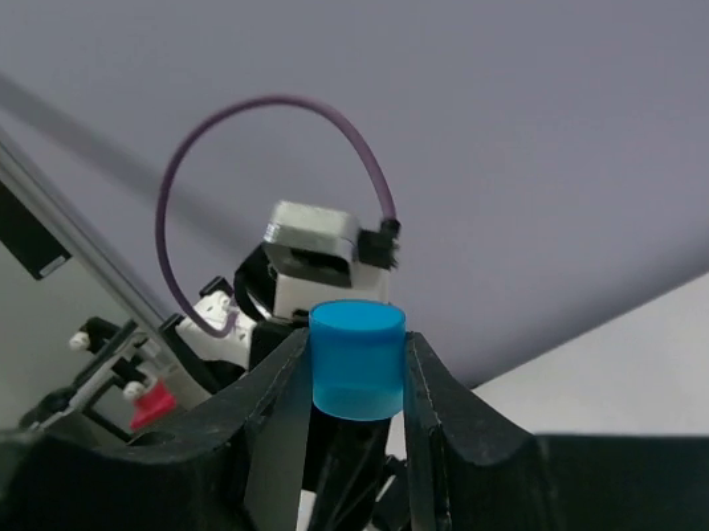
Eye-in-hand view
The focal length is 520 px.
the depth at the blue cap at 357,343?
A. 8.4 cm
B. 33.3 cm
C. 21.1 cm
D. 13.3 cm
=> D
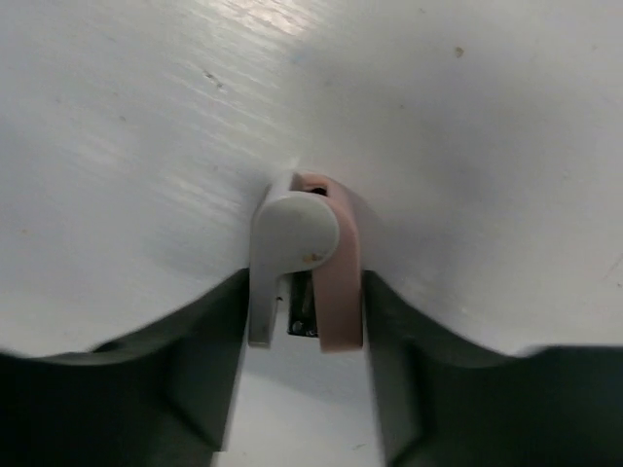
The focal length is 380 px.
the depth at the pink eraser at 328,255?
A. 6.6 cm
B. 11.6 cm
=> B
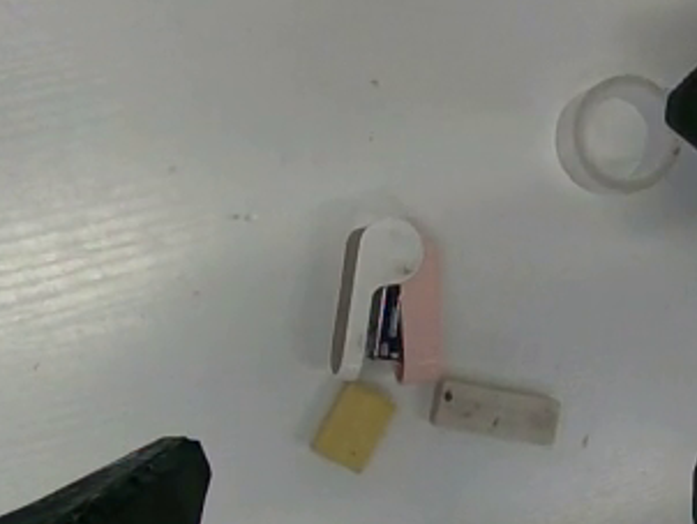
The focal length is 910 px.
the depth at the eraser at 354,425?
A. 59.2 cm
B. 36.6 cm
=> B
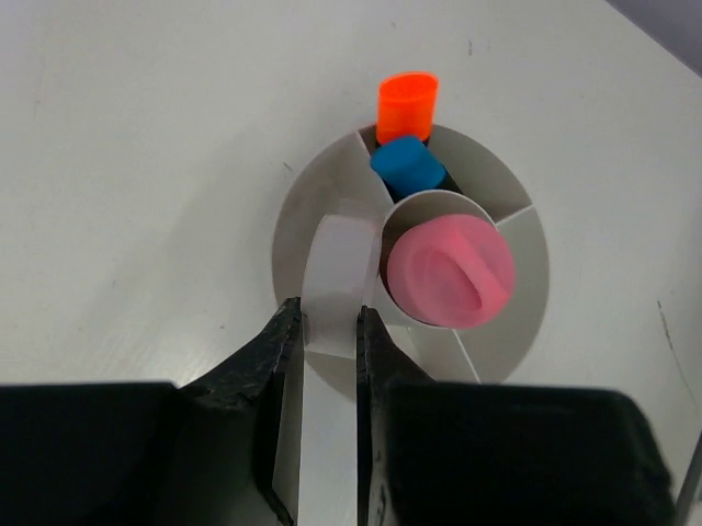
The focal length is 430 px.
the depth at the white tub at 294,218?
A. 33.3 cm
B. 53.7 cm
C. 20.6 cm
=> C
